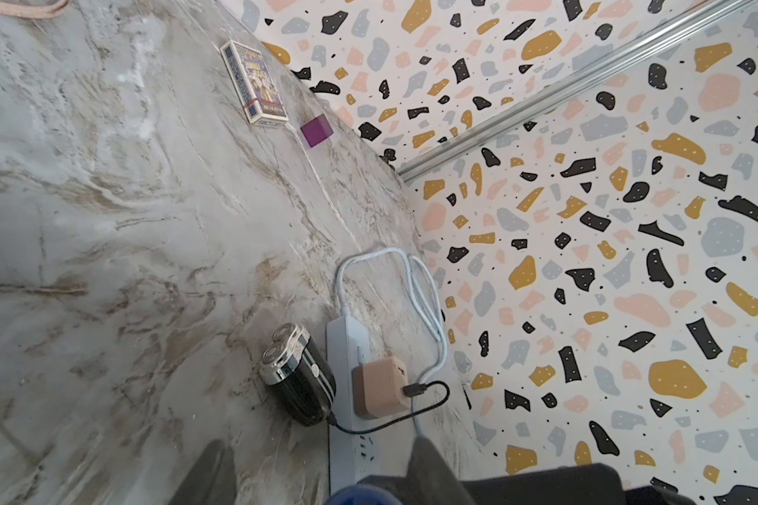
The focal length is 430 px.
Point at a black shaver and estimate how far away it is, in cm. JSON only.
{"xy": [294, 367], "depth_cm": 32.4}
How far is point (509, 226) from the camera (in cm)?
82.3
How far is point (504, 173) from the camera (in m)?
0.85
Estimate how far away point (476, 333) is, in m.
0.80
